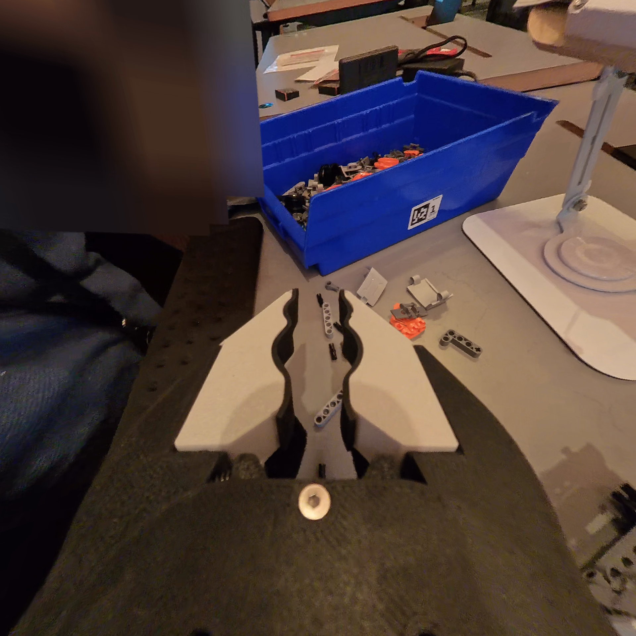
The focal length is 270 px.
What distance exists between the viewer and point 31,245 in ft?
0.68

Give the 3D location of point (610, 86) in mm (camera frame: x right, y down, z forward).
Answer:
(225, -178, 205)

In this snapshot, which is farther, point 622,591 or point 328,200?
point 328,200

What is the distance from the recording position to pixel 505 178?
0.33 meters

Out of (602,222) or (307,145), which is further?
(307,145)

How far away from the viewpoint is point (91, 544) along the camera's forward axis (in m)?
0.05

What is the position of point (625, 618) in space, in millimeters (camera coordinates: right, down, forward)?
(95, 93, 83)

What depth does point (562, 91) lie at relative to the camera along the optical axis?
0.53 m

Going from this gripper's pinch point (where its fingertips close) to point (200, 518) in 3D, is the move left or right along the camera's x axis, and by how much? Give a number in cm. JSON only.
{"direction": "left", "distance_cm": 2.1}

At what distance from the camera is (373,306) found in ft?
0.89

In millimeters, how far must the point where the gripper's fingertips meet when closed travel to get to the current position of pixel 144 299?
234

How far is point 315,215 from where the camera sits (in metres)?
0.23

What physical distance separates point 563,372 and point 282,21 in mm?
1941

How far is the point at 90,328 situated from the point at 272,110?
1.950 ft

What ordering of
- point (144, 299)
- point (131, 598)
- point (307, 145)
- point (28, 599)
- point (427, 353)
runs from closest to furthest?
point (131, 598)
point (427, 353)
point (28, 599)
point (144, 299)
point (307, 145)

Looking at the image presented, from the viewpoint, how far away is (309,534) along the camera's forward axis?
4.5 cm

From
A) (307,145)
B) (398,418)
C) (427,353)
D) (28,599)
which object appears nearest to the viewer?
(398,418)

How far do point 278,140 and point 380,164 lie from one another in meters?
0.15

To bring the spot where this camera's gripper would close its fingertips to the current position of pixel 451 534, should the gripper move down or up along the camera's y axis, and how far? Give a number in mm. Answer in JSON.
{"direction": "down", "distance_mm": 52}

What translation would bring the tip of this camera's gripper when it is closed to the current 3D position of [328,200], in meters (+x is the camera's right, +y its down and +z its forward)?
(0.008, -0.085, 0.073)

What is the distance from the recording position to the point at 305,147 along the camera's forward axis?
38.3 centimetres

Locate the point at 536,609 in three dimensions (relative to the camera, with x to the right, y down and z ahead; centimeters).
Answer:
(3.1, 4.2, 3.8)

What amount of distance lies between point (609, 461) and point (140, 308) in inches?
16.05

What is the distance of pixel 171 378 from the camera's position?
0.23 meters

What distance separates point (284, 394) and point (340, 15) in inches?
77.93
